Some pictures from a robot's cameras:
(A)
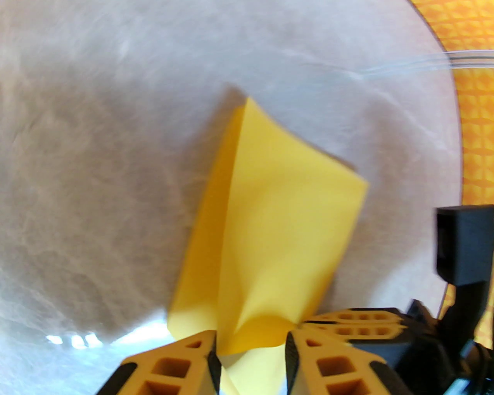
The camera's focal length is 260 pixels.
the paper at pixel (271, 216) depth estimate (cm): 12.5
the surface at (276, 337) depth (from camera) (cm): 13.3
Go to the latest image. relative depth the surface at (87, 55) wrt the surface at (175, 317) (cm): -2.9
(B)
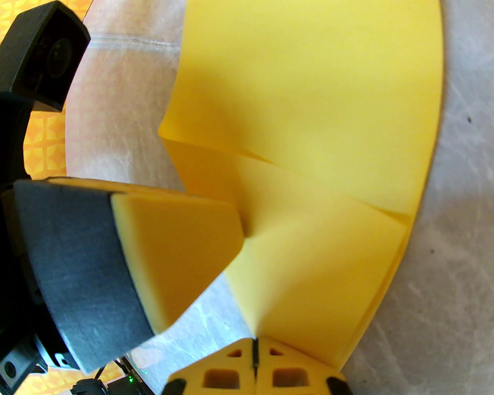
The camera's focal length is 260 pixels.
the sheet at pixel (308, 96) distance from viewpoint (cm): 6.0
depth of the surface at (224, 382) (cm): 7.2
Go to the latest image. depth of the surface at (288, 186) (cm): 6.9
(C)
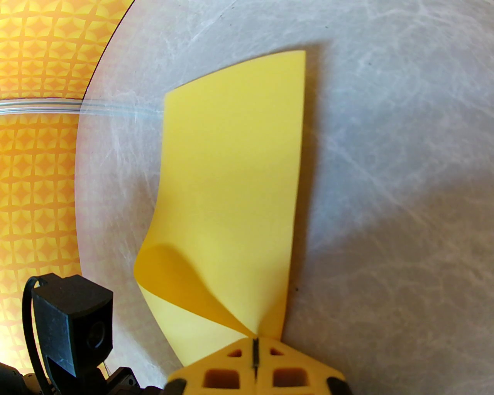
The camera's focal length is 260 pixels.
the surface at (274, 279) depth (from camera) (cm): 8.5
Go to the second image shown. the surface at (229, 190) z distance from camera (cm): 8.5
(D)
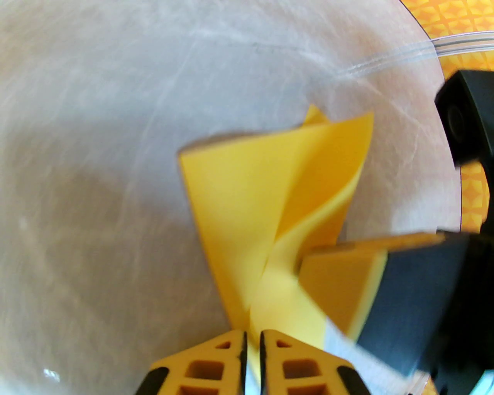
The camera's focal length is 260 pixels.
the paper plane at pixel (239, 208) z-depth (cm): 9.3
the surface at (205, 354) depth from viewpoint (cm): 6.9
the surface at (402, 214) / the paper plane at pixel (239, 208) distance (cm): 14.9
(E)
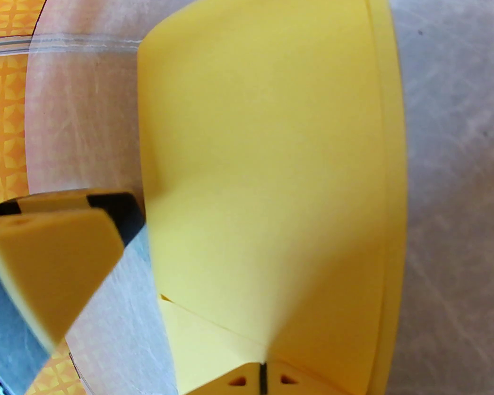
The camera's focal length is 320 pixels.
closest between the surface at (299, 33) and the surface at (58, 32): surface at (299, 33)
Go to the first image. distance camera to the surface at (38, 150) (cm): 6.9
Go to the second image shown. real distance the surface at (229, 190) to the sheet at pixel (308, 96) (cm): 4.0
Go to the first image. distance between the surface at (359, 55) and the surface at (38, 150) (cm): 21.0
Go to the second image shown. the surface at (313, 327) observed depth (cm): 7.1
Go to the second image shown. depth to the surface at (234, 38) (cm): 7.2
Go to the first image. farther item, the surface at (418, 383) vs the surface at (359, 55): surface at (359, 55)
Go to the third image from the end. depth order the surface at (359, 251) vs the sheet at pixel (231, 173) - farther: sheet at pixel (231, 173)
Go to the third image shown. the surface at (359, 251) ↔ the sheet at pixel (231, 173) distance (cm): 5.3
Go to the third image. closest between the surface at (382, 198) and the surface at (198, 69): surface at (382, 198)
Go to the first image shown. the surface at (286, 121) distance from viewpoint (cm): 12.9
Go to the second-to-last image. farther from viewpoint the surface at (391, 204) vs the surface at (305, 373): surface at (391, 204)
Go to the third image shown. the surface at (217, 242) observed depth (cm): 10.2
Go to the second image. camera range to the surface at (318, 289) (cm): 6.8
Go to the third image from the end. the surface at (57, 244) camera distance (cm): 52.4
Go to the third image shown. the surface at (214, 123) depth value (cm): 10.1
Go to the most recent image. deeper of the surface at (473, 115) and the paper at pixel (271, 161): paper at pixel (271, 161)
